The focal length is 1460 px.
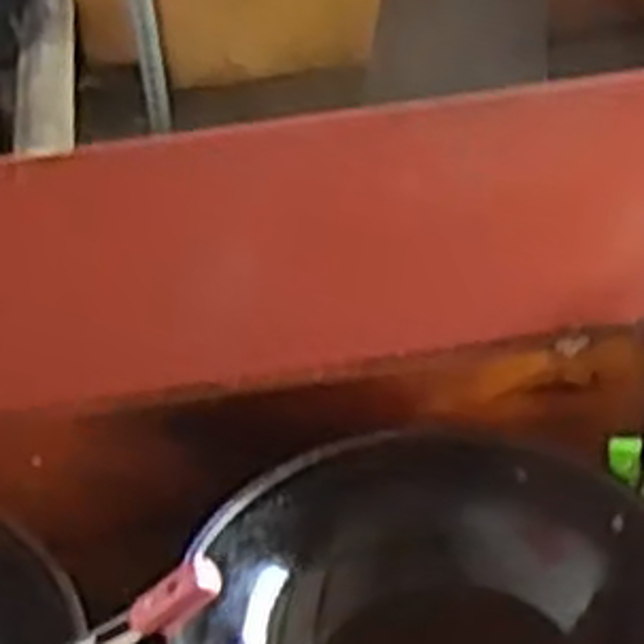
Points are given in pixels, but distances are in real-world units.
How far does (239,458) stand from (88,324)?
0.29 meters

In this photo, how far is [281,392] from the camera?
105.7cm

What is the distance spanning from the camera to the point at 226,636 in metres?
0.92

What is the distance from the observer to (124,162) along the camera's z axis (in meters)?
1.25

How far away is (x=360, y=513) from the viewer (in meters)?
0.96

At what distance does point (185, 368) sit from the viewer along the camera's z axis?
4.473ft

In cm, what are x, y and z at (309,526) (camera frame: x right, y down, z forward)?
(-0.9, 13.7, 97.2)

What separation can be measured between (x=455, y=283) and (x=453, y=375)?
0.20m

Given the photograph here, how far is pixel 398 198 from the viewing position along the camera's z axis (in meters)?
1.21

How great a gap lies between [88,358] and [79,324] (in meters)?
0.04

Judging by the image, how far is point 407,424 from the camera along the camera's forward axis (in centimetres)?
105.3

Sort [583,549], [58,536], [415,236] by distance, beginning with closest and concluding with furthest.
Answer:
[583,549] < [58,536] < [415,236]

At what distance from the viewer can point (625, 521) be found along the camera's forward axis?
0.94 meters

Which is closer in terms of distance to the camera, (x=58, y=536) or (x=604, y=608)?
(x=604, y=608)

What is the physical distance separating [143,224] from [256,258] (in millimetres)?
102

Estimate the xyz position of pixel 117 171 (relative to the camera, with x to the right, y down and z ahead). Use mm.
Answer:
(-170, -125, 1246)

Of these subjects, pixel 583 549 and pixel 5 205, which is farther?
pixel 5 205

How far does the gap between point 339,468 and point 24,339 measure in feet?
1.41

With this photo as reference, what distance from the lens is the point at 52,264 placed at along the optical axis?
4.243 ft

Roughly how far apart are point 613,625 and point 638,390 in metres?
0.19

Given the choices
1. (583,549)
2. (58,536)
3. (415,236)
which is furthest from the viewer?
(415,236)

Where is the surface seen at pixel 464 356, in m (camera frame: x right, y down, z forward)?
(0.102, 0.024, 1.041)
